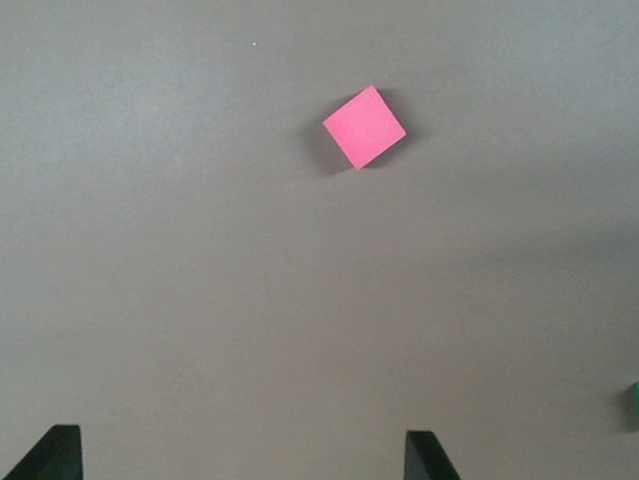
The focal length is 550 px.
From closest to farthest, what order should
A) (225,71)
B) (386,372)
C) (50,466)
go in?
(50,466), (225,71), (386,372)

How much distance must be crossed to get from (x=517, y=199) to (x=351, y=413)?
0.31 meters

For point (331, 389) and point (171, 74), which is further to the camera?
point (331, 389)

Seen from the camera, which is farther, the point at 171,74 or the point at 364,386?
the point at 364,386

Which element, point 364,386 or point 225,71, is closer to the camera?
point 225,71

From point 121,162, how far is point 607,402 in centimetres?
62.6

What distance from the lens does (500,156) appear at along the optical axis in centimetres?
60.6

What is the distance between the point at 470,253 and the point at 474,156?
10.6 centimetres

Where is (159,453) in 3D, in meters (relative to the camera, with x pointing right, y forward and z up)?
(-0.205, 0.685, -0.275)

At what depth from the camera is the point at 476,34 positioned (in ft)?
1.91

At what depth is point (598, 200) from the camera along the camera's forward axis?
61.3 cm

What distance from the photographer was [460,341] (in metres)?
0.65

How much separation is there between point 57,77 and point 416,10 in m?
0.40

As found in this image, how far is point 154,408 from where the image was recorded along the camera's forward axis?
0.67 meters

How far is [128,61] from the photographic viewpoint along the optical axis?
0.59 m

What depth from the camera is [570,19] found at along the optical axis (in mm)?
578

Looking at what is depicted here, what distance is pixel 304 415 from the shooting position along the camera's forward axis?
26.37 inches

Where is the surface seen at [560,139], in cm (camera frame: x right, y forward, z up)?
(25.3, 60.1, 10.5)

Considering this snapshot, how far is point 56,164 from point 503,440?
2.040 feet

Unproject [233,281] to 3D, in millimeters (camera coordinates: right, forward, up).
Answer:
(-101, 640, -49)

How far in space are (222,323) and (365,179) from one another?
0.779 ft

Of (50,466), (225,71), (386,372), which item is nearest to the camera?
(50,466)

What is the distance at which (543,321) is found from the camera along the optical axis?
640mm
